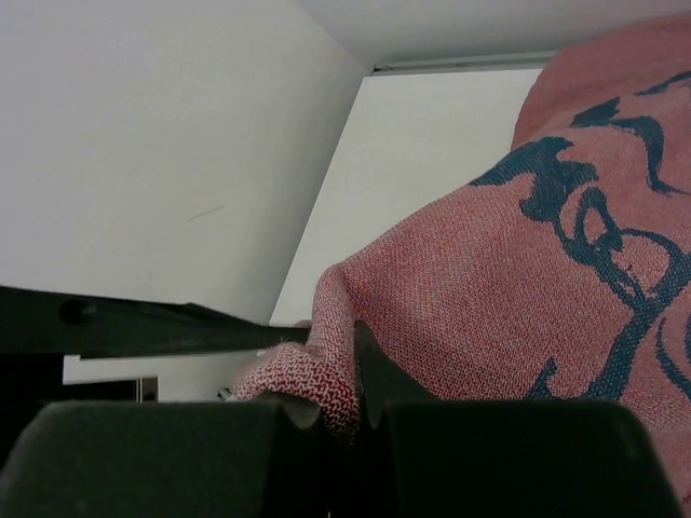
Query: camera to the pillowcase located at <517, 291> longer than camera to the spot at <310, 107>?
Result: No.
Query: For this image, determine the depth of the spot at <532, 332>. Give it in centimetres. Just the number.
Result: 18
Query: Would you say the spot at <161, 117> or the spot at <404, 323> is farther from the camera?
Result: spot at <161, 117>
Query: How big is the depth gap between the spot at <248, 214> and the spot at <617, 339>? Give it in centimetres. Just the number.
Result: 65
